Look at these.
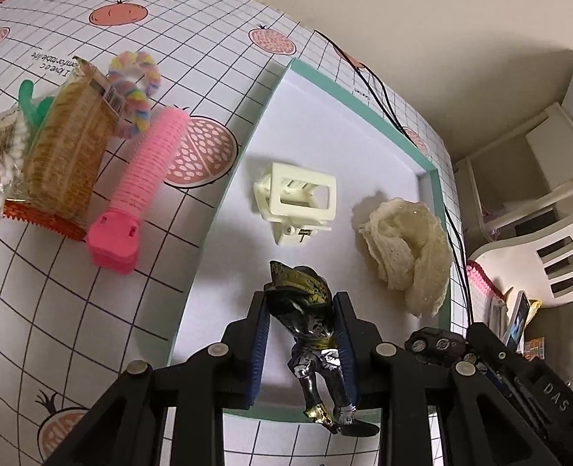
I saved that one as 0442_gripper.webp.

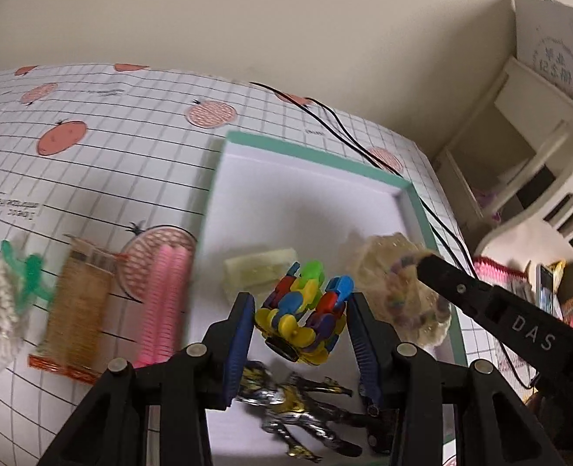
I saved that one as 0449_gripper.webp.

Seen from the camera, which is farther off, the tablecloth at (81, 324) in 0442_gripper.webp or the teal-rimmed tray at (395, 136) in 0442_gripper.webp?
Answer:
Out of the tablecloth at (81, 324) in 0442_gripper.webp and the teal-rimmed tray at (395, 136) in 0442_gripper.webp, the one further from the camera is the teal-rimmed tray.
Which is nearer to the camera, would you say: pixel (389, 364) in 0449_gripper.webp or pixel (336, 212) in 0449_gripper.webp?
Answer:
Of pixel (389, 364) in 0449_gripper.webp and pixel (336, 212) in 0449_gripper.webp, nearest the camera position is pixel (389, 364) in 0449_gripper.webp.
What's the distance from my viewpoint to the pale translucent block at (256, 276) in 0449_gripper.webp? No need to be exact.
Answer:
From where the picture was taken, the pale translucent block at (256, 276) in 0449_gripper.webp is about 177 mm away.
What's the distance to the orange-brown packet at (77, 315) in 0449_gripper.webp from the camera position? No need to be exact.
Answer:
The depth of the orange-brown packet at (77, 315) in 0449_gripper.webp is 122 mm.
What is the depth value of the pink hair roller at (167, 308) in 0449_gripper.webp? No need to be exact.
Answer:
Along the camera's viewing axis, the pink hair roller at (167, 308) in 0449_gripper.webp is 150 mm out.
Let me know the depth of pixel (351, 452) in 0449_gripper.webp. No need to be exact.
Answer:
Pixel (351, 452) in 0449_gripper.webp appears at a camera distance of 128 mm.
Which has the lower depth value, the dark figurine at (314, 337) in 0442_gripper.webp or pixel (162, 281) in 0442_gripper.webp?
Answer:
Weighing the dark figurine at (314, 337) in 0442_gripper.webp against pixel (162, 281) in 0442_gripper.webp for camera distance, the nearer is the dark figurine at (314, 337) in 0442_gripper.webp.
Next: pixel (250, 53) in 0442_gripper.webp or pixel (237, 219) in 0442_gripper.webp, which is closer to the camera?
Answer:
Of pixel (250, 53) in 0442_gripper.webp and pixel (237, 219) in 0442_gripper.webp, nearest the camera position is pixel (237, 219) in 0442_gripper.webp.
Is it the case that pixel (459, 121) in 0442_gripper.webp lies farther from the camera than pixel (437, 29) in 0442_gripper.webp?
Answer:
Yes
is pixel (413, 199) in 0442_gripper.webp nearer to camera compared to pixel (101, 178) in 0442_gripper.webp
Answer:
No
